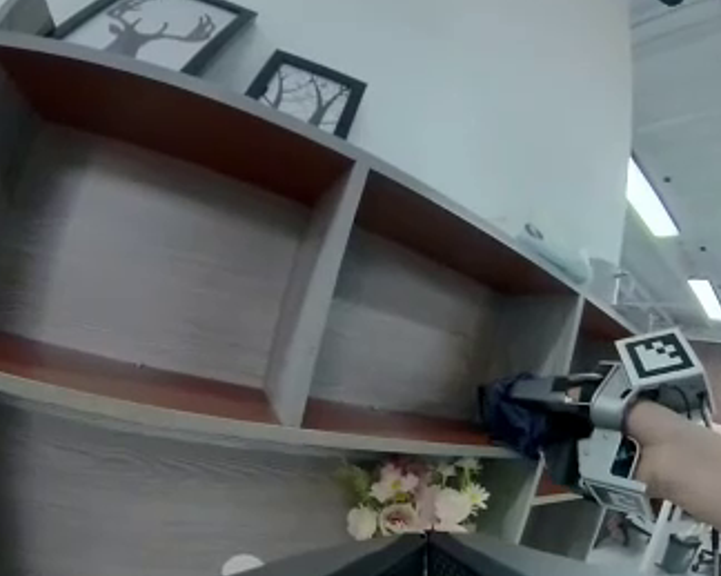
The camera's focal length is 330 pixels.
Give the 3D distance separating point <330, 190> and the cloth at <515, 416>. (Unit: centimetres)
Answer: 29.2 cm
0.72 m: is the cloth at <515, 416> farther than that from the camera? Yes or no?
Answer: no
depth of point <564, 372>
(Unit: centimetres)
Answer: 35.2 cm
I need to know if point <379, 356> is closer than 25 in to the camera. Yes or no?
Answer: yes
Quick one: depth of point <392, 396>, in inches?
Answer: 15.8 in
